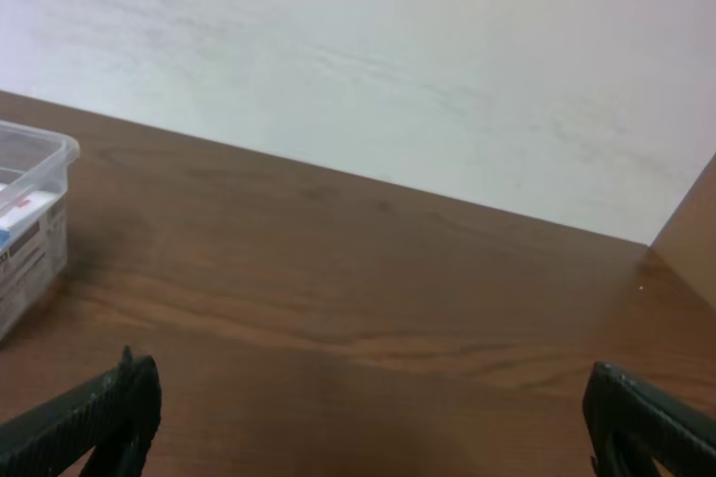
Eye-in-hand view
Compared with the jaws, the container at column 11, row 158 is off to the left.
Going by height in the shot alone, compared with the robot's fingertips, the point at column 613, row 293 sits higher.
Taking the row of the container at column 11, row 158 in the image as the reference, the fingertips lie below it.
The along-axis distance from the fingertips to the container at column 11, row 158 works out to 22 centimetres.
